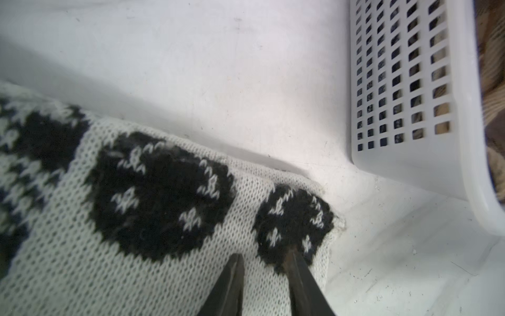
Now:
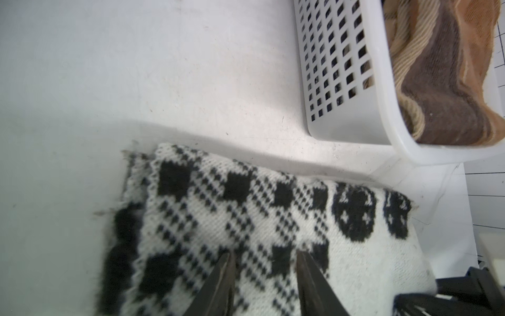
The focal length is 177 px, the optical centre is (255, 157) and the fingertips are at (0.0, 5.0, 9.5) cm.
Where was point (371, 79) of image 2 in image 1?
[448, 124]
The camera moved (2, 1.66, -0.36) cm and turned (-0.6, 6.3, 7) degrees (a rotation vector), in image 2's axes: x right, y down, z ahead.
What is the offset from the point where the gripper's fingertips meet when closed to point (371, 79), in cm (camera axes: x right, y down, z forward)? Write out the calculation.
Match in image 1: (448, 124)
Lens distortion: small
Without the rotation = (448, 124) rotated by (0.6, -6.3, -7) degrees = (405, 106)
Disparity in x = 405 - 371 = 34 px
Pixels from centre = 405 - 255 = 150 px
Depth = (focal length * move right - pixels from centre * move ahead) / disparity = (177 * 2 - 150 * (-0.36)) / 34 = (354 - (-54)) / 34 = 408 / 34 = 12.0 cm
Right of the camera: about 7.8 cm
Down from the camera: about -5.0 cm
From the fingertips = (right, down, depth) - fingertips = (7.8, -5.0, 12.0) - (0.0, 5.0, 9.5) = (7.8, -10.0, 2.5) cm
Between the fingers? no
